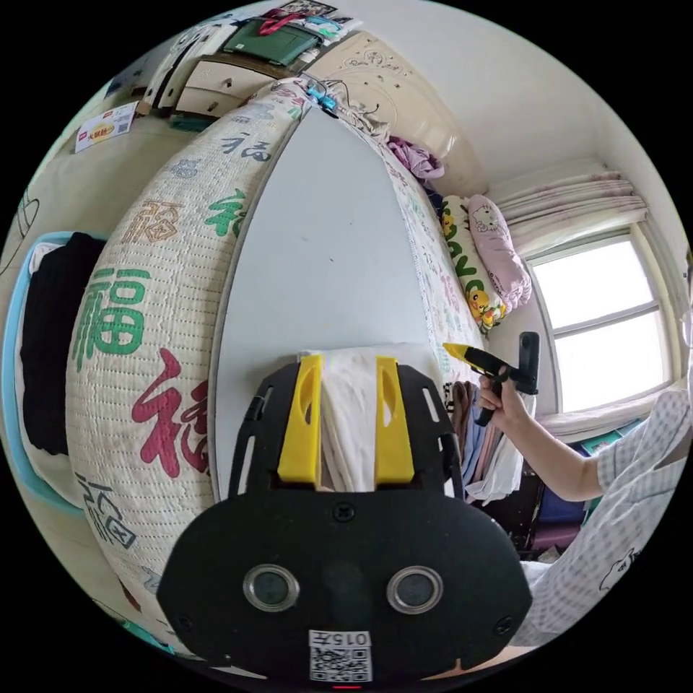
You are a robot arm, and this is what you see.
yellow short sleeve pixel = Not in view
camera range to the grey board at x=325, y=245 = 278 millimetres
line length the spot at pixel x=517, y=318 to the spot at pixel x=507, y=367 = 1563 millimetres
the spot at pixel x=389, y=247 or the spot at pixel x=278, y=393 farther away = The spot at pixel x=389, y=247
